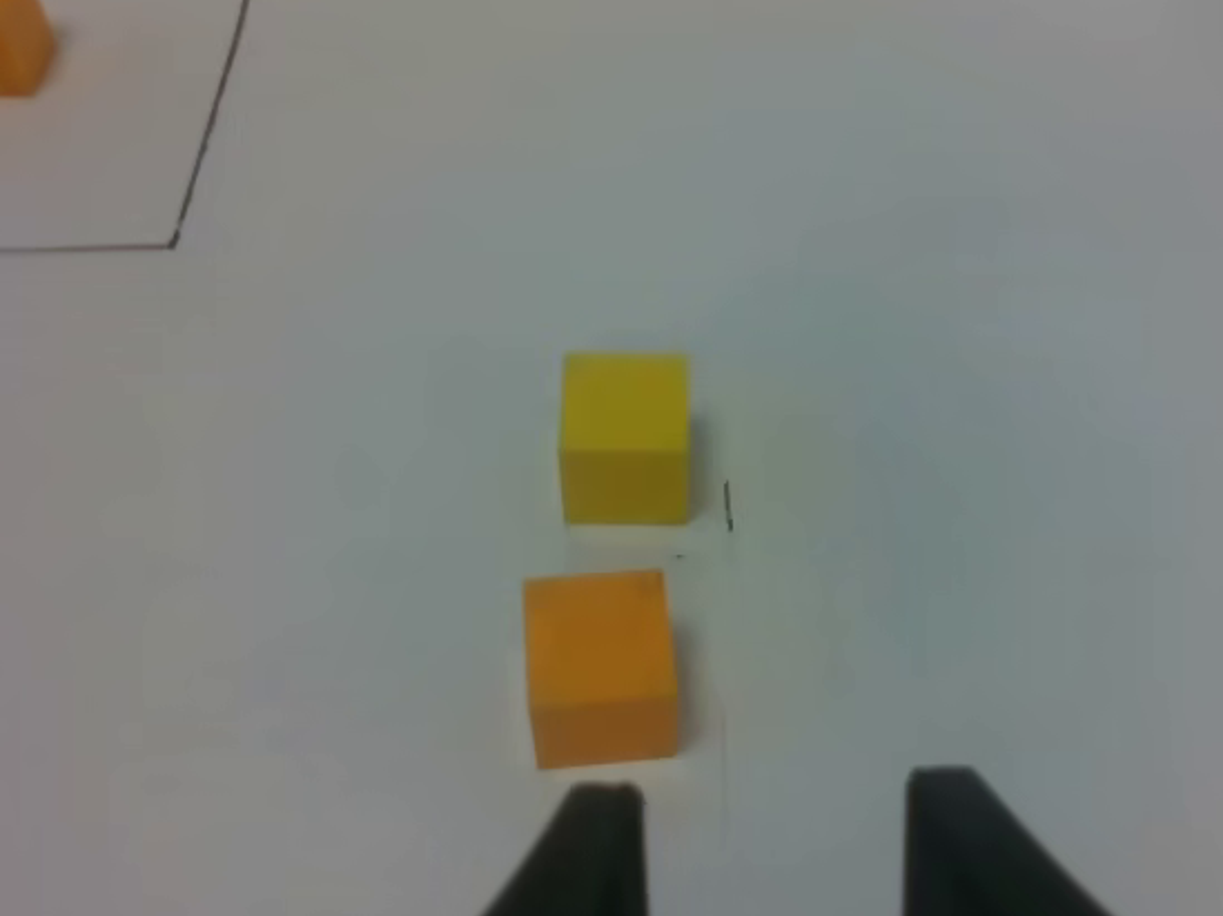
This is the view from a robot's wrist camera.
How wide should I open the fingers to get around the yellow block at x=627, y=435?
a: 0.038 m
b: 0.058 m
a: 0.038 m

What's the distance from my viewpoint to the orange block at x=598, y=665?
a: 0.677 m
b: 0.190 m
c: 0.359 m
c: 0.359 m

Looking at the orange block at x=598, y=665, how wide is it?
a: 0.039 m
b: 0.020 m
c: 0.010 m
a: 0.039 m

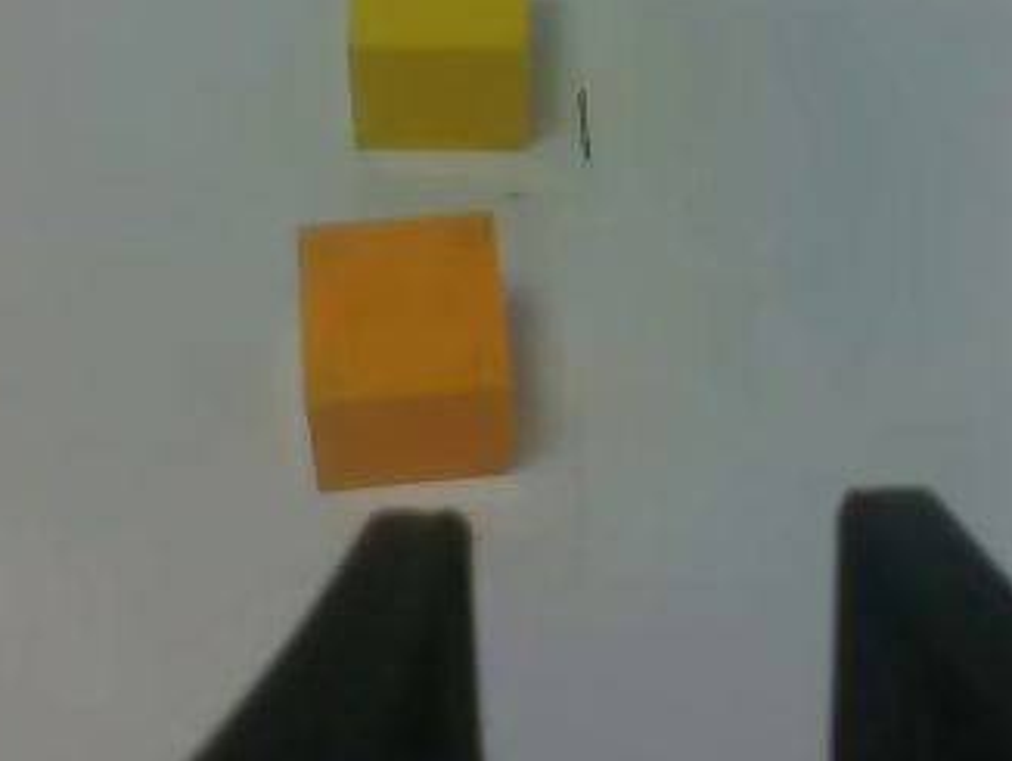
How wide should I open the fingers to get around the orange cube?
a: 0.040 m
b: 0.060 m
a: 0.040 m

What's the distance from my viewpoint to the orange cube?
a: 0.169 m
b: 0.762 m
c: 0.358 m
c: 0.358 m

